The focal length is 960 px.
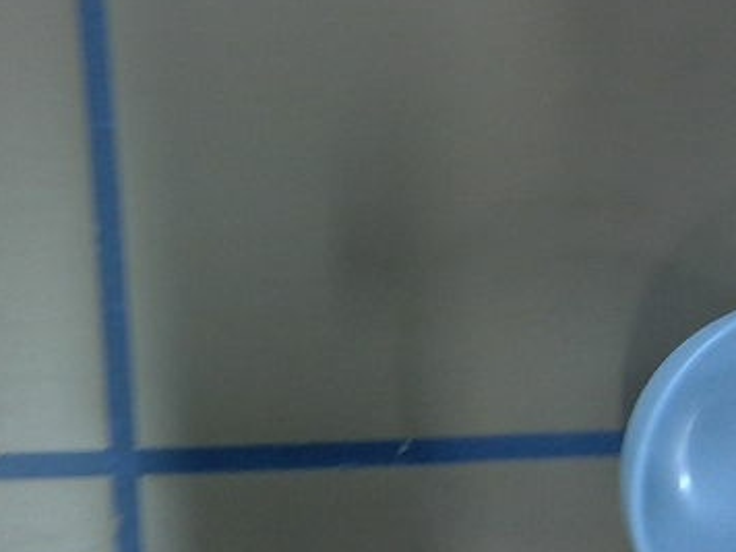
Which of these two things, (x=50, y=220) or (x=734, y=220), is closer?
(x=50, y=220)

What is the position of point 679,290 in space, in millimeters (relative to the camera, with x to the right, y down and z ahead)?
(115, 5, 361)

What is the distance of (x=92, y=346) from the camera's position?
0.34 meters

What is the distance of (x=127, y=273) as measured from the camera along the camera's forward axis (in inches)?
13.41

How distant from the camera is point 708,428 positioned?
1.194ft

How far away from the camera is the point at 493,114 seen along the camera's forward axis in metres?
0.35

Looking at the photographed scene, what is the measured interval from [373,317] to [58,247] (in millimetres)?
116

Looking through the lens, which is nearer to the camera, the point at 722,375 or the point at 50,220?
the point at 50,220

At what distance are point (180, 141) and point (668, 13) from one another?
182mm

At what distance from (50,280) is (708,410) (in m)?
0.24

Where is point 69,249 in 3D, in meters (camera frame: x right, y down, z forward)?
(-0.107, -0.010, 0.338)

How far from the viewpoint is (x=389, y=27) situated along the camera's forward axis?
0.34 m

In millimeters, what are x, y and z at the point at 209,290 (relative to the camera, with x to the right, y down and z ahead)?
(-57, 5, 344)

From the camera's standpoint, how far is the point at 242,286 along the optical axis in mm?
345

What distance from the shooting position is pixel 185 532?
0.35 metres

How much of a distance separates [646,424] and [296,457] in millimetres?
125

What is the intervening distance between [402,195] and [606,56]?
89 mm

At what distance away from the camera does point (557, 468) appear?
364mm

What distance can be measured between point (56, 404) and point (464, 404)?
14.8cm

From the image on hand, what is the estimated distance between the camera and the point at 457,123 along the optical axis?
0.35 metres
